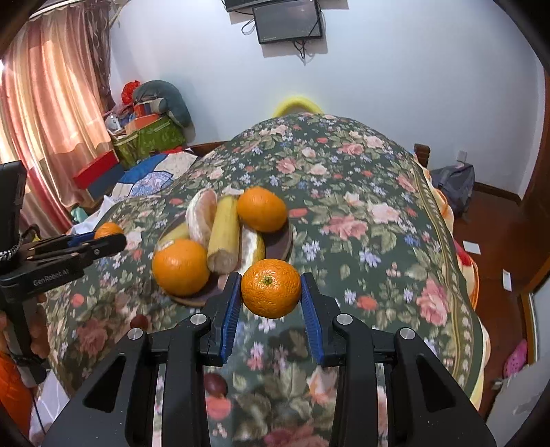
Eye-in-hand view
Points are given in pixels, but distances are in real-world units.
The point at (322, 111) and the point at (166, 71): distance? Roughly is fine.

130 cm

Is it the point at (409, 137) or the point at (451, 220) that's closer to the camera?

The point at (451, 220)

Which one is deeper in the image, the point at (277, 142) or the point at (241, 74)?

The point at (241, 74)

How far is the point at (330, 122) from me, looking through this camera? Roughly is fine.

54 cm

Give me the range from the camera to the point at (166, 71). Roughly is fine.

124 cm

